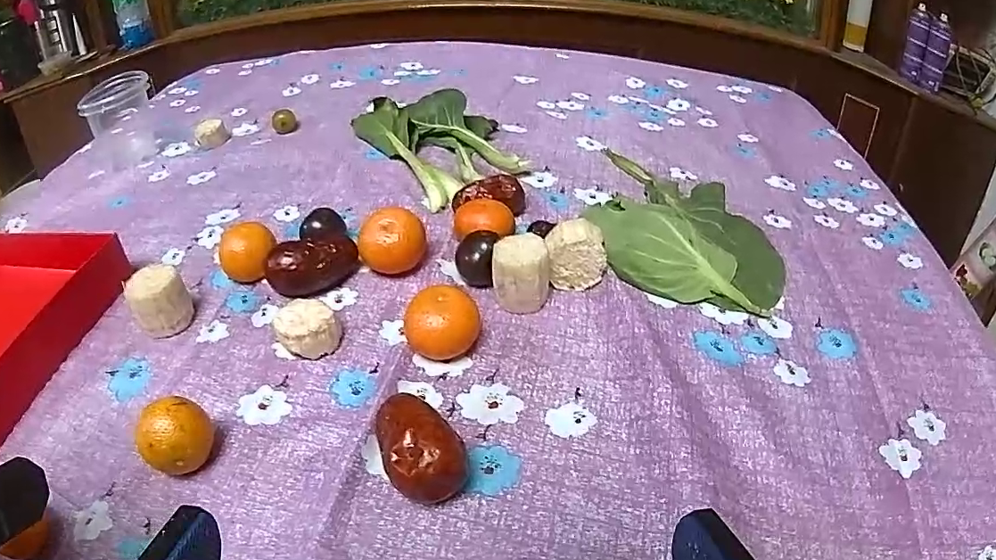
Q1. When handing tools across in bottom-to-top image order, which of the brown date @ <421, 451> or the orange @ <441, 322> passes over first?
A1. the brown date

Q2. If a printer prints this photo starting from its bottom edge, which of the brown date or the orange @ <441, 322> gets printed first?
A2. the brown date

